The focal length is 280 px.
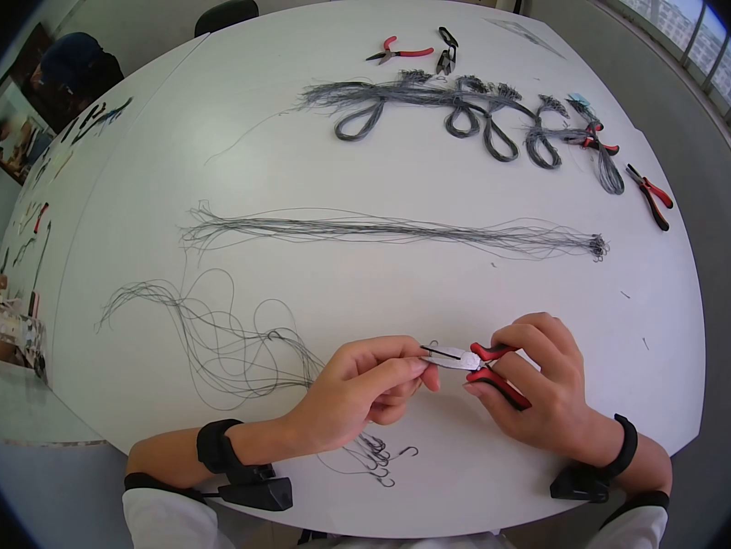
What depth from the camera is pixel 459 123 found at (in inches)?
12.23

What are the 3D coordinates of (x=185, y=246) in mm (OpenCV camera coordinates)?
(-218, -35, 289)

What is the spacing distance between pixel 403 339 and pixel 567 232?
23.3 centimetres

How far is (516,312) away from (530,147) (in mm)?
220

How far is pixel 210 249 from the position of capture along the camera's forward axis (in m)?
0.288

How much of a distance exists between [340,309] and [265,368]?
0.301 ft

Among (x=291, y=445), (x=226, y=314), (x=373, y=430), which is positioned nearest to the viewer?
(x=291, y=445)

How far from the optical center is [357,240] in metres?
0.272

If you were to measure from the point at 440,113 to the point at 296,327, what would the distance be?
317 mm

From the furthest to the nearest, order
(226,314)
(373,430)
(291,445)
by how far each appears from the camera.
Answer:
(226,314) → (373,430) → (291,445)

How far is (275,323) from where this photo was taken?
0.253 m

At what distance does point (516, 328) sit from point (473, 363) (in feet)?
0.126

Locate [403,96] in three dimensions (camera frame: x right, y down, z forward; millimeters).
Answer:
(51, -246, 329)

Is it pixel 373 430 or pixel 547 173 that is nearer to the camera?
pixel 373 430

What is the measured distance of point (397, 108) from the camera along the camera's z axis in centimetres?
33.0

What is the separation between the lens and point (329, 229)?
0.916 ft

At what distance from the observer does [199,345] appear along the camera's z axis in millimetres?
254

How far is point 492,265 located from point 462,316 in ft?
0.197

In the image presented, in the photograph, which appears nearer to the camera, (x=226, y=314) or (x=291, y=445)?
(x=291, y=445)

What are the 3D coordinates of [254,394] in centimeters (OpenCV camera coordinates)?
(-10.6, 11.3, 23.4)

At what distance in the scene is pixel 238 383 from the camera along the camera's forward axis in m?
0.239

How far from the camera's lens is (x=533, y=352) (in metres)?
0.157
